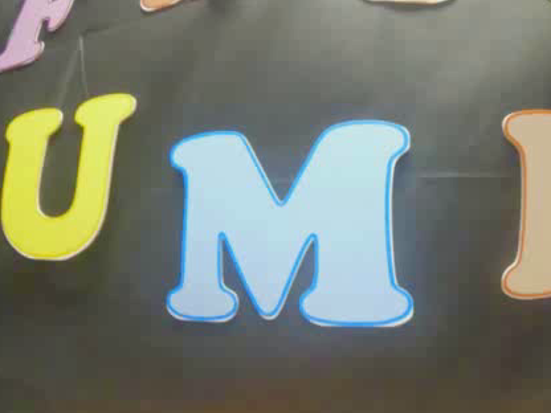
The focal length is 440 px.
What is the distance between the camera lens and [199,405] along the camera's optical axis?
0.61 m

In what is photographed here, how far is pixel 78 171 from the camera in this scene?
0.74 m

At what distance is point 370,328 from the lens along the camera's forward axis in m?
0.57

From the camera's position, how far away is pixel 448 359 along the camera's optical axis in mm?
540

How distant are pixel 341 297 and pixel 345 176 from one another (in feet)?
0.64

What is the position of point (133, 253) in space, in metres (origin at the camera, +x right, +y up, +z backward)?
(-0.237, -0.079, -0.668)

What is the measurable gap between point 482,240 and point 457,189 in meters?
0.09

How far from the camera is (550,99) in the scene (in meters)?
0.57

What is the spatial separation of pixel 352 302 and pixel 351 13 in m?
0.57

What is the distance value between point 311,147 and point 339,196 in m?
0.11

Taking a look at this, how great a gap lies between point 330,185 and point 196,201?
0.680 feet

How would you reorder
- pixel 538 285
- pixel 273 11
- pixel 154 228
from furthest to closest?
pixel 273 11 → pixel 154 228 → pixel 538 285

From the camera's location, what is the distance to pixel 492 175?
1.872ft

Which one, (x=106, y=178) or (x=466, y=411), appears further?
(x=106, y=178)

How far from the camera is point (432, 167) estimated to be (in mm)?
588

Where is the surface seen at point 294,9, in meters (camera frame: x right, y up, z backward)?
(0.010, 0.433, -0.749)

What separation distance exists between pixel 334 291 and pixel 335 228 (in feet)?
0.33

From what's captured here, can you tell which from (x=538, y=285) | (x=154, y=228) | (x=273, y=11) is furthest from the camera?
(x=273, y=11)

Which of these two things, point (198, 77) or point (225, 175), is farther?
point (198, 77)

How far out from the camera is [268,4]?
0.77 metres

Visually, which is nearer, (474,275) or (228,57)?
(474,275)

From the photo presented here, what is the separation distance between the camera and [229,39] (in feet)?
2.52

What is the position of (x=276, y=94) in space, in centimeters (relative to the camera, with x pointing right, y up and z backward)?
(-0.7, 21.1, -69.1)
